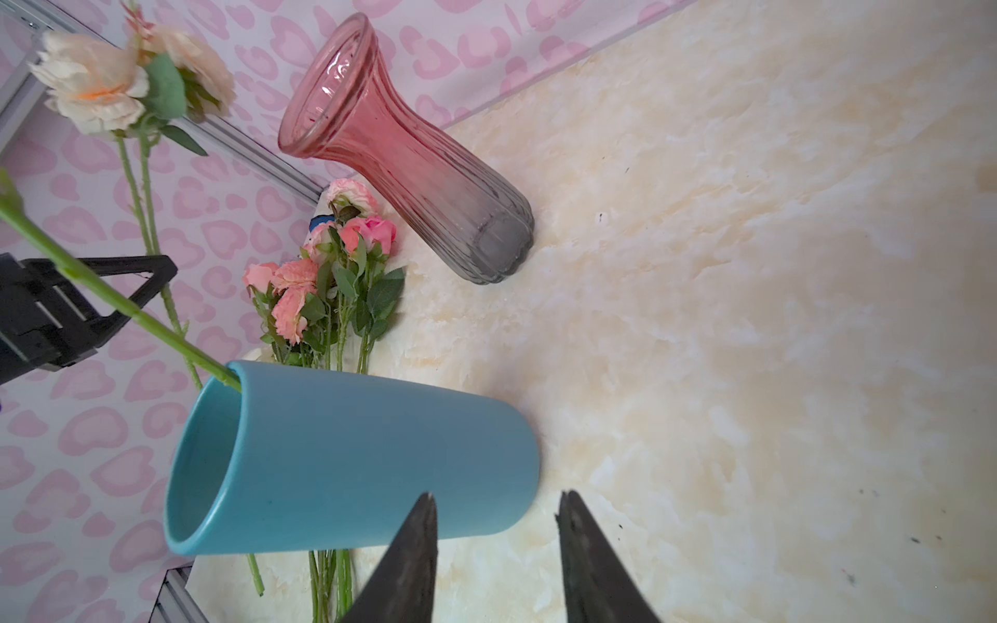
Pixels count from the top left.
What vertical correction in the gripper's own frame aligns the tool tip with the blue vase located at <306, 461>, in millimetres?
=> down by 29 millimetres
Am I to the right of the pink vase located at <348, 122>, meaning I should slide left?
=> yes
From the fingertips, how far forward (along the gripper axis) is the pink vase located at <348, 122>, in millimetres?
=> 182 millimetres
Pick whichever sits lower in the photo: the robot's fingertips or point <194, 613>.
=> point <194, 613>
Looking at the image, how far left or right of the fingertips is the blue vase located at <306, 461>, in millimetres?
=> left by 77 millimetres
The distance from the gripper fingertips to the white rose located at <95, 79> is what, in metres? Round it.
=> 0.42 metres
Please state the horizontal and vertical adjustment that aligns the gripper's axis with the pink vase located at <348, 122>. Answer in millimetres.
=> left by 88 millimetres / up by 89 millimetres
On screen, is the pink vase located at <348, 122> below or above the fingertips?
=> above
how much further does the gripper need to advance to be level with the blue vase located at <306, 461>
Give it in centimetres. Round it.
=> 4 centimetres
